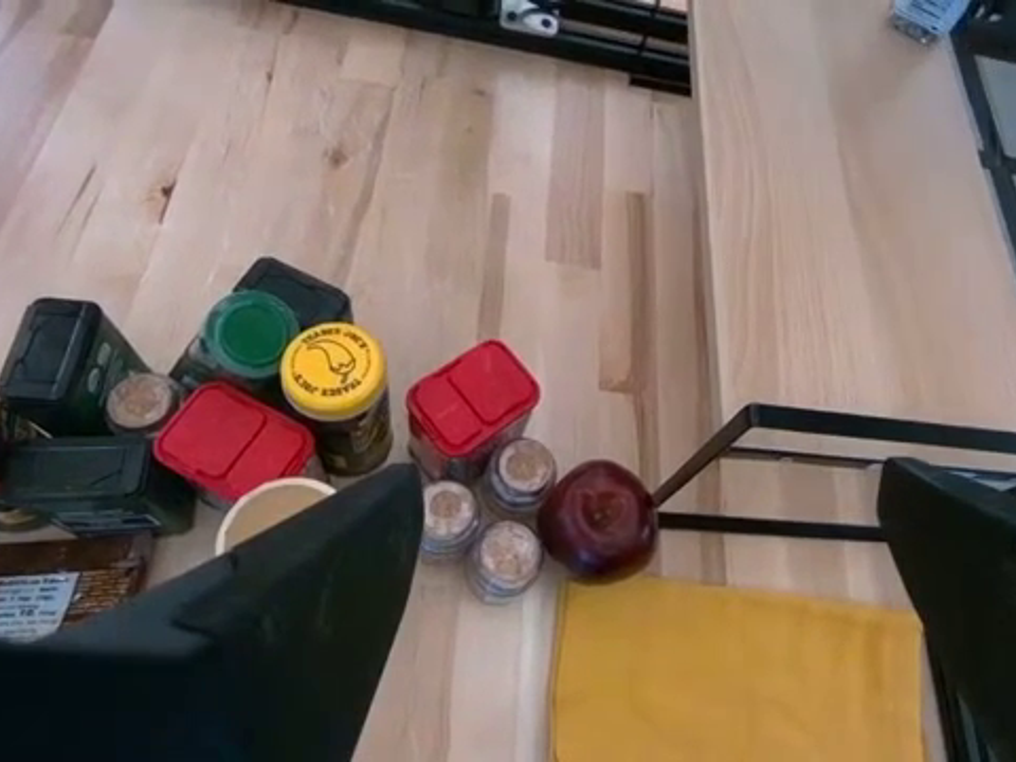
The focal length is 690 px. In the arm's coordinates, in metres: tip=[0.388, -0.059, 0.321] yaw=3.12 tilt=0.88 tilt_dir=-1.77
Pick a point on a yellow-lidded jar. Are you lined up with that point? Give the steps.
Yellow-lidded jar: pixel (333, 367)
Where the gripper would land if lowered vertically: (487, 681)
Error right in the picture ≈ -0.094 m
Error up in the picture ≈ 0.129 m
Picture right, in the arm's axes = (cos(yaw), sin(yaw)) = (cos(3.12), sin(3.12)) = (-1.000, 0.022)
Picture up, in the arm's axes = (-sin(yaw), cos(yaw)) = (-0.022, -1.000)
Move = error right × picture right + error up × picture up = -0.094 × (-1.000, 0.022) + 0.129 × (-0.022, -1.000) = (0.091, -0.131) m
Target = tip + move = (0.388, -0.059) + (0.091, -0.131) = (0.479, -0.190) m
Distance to move = √(0.091² + (-0.131)²) = 0.160 m
Lined up (within 0.02 m)? 0.160 ≥ 0.02, so no
